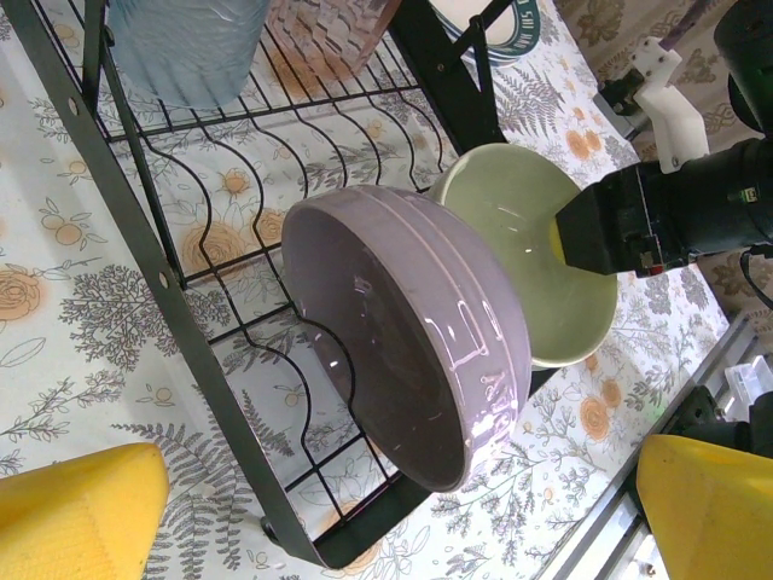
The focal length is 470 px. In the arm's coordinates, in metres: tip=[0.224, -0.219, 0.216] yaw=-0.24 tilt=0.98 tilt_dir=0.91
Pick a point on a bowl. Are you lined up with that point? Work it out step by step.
Bowl: pixel (399, 329)
Where the gripper would land if lowered straight down: (203, 484)
Gap right in the picture: about 0.087 m
Gap up in the picture: about 0.084 m
Picture right, in the arm's axes = (cos(yaw), sin(yaw)) = (cos(-0.24), sin(-0.24)) = (0.971, -0.238)
Picture up, in the arm's axes = (-sin(yaw), cos(yaw)) = (0.238, 0.971)
Move = gap right * picture right + gap up * picture up = 0.087 * (0.971, -0.238) + 0.084 * (0.238, 0.971) = (0.104, 0.061) m
New position = tip + move = (0.224, -0.219) + (0.104, 0.061) = (0.328, -0.158) m
Length of the move = sqrt(0.104^2 + 0.061^2) = 0.121 m
Lined up (within 0.02 m)? 0.121 >= 0.02, so no
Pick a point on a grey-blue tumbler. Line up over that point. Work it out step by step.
Grey-blue tumbler: pixel (186, 51)
Where the gripper would land if lowered straight down: (203, 484)
Gap right in the picture: about -0.053 m
Gap up in the picture: about 0.223 m
Picture right, in the arm's axes = (cos(yaw), sin(yaw)) = (cos(-0.24), sin(-0.24)) = (0.971, -0.238)
Picture up, in the arm's axes = (-sin(yaw), cos(yaw)) = (0.238, 0.971)
Move = gap right * picture right + gap up * picture up = -0.053 * (0.971, -0.238) + 0.223 * (0.238, 0.971) = (0.002, 0.229) m
New position = tip + move = (0.224, -0.219) + (0.002, 0.229) = (0.226, 0.010) m
Length of the move = sqrt(0.002^2 + 0.229^2) = 0.229 m
Already lined up (within 0.02 m)? 0.229 >= 0.02, so no
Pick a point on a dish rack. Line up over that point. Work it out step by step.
Dish rack: pixel (81, 103)
Where the gripper would land if lowered straight down: (203, 484)
Gap right in the picture: about -0.093 m
Gap up in the picture: about 0.170 m
Picture right, in the arm's axes = (cos(yaw), sin(yaw)) = (cos(-0.24), sin(-0.24)) = (0.971, -0.238)
Picture up, in the arm's axes = (-sin(yaw), cos(yaw)) = (0.238, 0.971)
Move = gap right * picture right + gap up * picture up = -0.093 * (0.971, -0.238) + 0.170 * (0.238, 0.971) = (-0.050, 0.187) m
New position = tip + move = (0.224, -0.219) + (-0.050, 0.187) = (0.174, -0.032) m
Length of the move = sqrt((-0.050)^2 + 0.187^2) = 0.194 m
Already lined up (within 0.02 m)? 0.194 >= 0.02, so no
